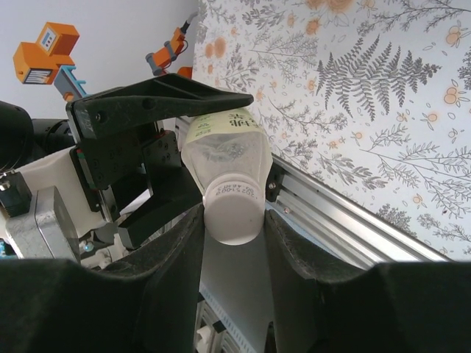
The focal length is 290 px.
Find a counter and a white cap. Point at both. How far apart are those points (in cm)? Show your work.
Counter: pixel (383, 109), depth ≈ 35.7 cm
White cap: pixel (235, 207), depth ≈ 13.7 cm
Offset in the image plane ≈ 20.6 cm
Depth offset = 35.7 − 13.7 = 22.0 cm
Total distance = √(offset in the image plane² + depth offset²) = √(20.6² + 22.0²) = 30.1 cm
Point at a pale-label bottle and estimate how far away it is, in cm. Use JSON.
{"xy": [221, 136], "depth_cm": 17.6}
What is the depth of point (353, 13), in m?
0.37
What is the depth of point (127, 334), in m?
0.05
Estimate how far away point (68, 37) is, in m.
0.57
